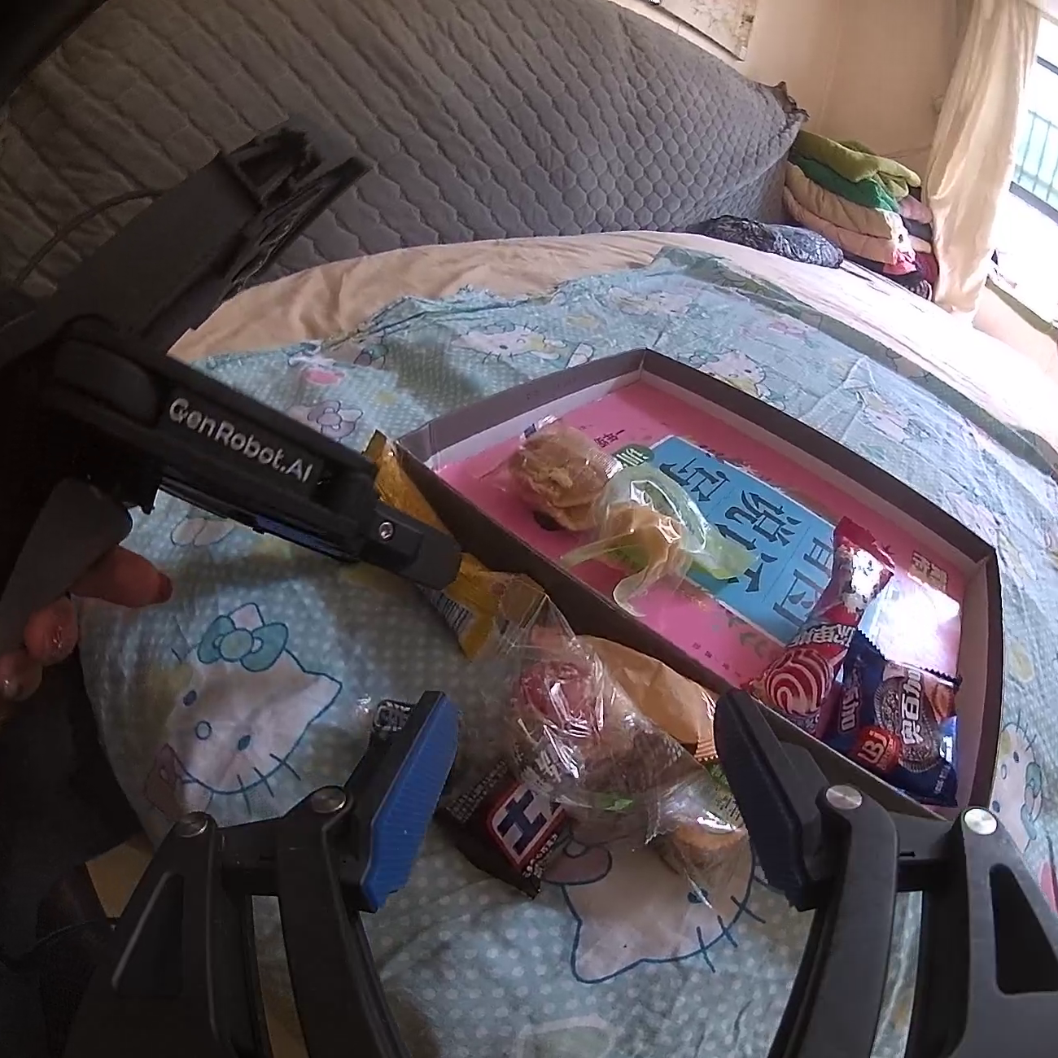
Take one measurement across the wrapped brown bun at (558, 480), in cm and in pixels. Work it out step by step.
Physical size: about 4.7 cm
Edge pixels: (538, 515), (586, 435)
Size in pixels = sqrt((586 - 538)^2 + (515 - 435)^2) = 93 px
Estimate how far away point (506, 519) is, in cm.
23.7
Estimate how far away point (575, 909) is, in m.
0.129
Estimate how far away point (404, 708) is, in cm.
14.9
